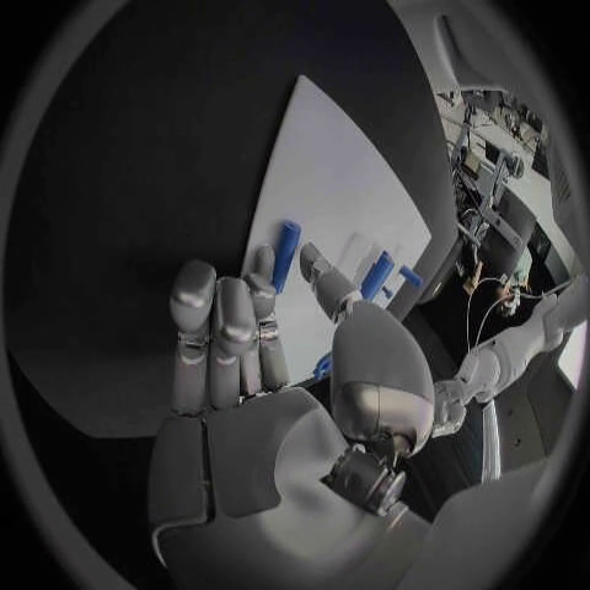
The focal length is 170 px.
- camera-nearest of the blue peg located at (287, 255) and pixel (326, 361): blue peg located at (287, 255)
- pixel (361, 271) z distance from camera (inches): 8.1
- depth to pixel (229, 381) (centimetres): 8.0
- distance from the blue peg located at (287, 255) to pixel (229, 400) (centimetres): 8.1
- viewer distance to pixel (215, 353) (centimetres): 8.1
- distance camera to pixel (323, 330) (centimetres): 26.1
